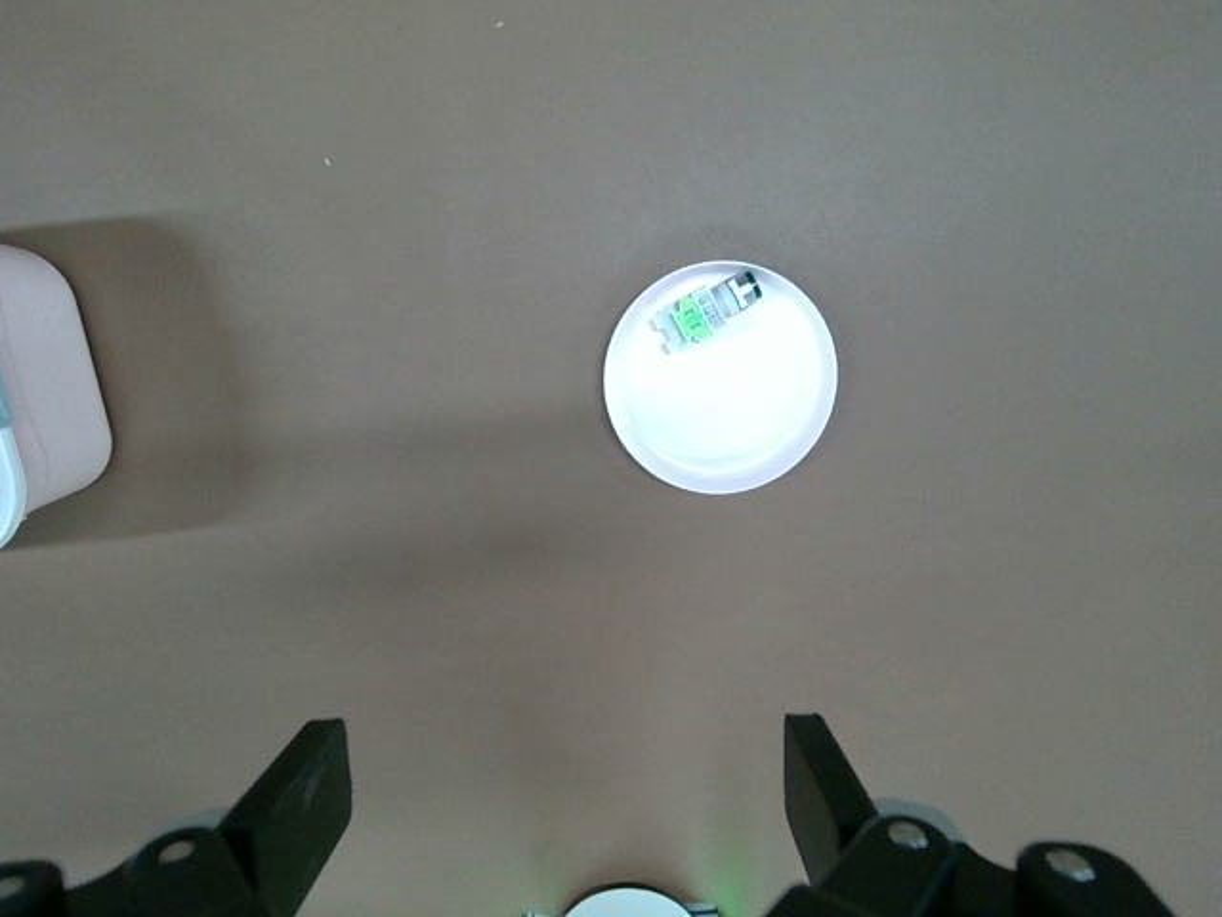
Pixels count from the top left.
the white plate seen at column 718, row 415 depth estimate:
60 cm
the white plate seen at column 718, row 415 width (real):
18 cm
